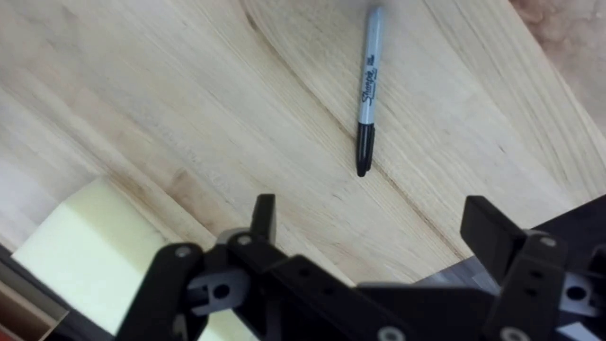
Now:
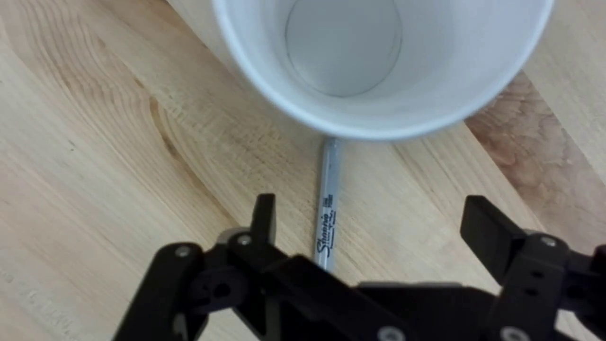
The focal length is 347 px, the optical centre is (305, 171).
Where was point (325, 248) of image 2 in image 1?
[368, 98]
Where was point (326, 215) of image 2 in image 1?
[369, 72]
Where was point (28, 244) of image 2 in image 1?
[165, 99]
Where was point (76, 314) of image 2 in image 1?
[200, 148]
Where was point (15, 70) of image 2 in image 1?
out of view
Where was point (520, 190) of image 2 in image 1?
[544, 45]
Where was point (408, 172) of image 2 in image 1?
[441, 33]
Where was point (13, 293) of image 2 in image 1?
[161, 133]
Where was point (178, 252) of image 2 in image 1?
on the gripper
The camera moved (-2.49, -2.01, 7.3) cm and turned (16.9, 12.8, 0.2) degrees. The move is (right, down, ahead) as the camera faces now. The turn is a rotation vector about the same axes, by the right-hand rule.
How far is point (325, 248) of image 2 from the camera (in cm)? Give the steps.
Same point in image 1: (368, 98)
Lens distortion: small
Corrected for the turn = (368, 98) rotated by (-16.9, -12.8, -0.2) degrees = (289, 202)
Parallax in y = 202 − 248 = -46 px
Pixels from centre = 202 − 171 = 31 px
Depth = (focal length × move down − pixels from centre × move ahead) / parallax = (347 × (-2.01) − 31 × 7.3) / (-46) = (-697.47 − 226.3) / (-46) = -923.77 / (-46) = 20.1 cm
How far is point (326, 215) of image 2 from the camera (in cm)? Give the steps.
Same point in image 1: (369, 72)
Lens distortion: small
Corrected for the turn = (369, 72) rotated by (-16.9, -12.8, -0.2) degrees = (289, 178)
Parallax in x = 289 − 326 = -37 px
Pixels from centre = 289 − 305 = -16 px
Depth = (focal length × move right − pixels from centre × move ahead) / parallax = (347 × (-2.49) − (-16) × 7.3) / (-37) = (-864.03 − (-116.8)) / (-37) = -747.23 / (-37) = 20.2 cm
